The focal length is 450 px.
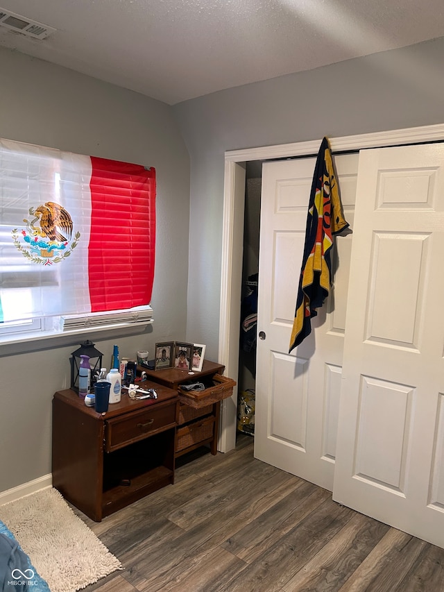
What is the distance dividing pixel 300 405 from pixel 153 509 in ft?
3.56

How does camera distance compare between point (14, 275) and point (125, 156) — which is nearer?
point (14, 275)

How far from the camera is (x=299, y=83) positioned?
2.46 meters

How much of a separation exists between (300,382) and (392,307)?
825mm

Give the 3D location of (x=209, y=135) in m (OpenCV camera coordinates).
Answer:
(-0.08, -1.09, 3.08)

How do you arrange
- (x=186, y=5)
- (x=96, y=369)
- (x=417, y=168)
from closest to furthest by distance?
(x=186, y=5) < (x=417, y=168) < (x=96, y=369)

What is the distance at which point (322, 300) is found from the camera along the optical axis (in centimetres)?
262

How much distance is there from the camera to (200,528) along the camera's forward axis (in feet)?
7.89

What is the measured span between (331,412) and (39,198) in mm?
2100

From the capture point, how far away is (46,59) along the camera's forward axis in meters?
2.41

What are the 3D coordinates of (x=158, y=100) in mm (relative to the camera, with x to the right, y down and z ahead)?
(-422, -1296, 3020)

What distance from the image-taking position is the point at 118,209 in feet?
9.37

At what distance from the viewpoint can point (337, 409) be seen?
276 centimetres

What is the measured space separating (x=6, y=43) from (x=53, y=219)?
0.88 m

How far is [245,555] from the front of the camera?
222 centimetres

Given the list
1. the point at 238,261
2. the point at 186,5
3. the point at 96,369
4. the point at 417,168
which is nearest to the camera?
the point at 186,5

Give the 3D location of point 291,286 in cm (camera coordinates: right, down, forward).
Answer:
(44, -6, 288)

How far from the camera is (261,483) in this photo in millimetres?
2875

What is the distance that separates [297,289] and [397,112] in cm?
113

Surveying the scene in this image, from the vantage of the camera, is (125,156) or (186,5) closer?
(186,5)

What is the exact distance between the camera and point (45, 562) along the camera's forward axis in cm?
208

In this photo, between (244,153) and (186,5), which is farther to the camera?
(244,153)

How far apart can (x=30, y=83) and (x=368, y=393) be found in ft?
8.08
